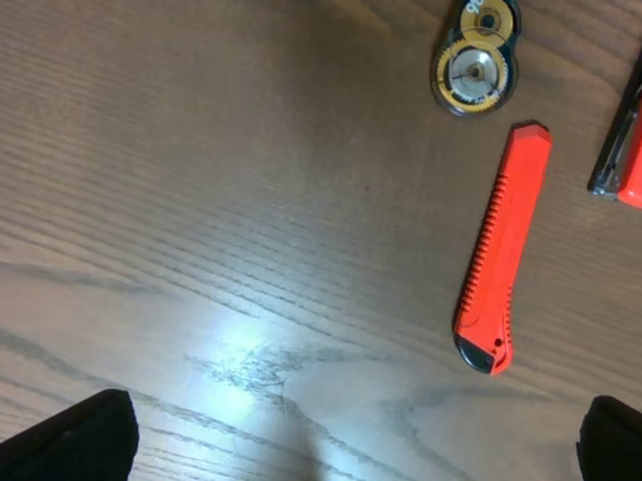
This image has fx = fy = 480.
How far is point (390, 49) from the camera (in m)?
0.271
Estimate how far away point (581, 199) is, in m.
0.291
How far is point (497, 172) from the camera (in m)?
0.285
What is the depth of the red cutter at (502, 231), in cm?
28.0
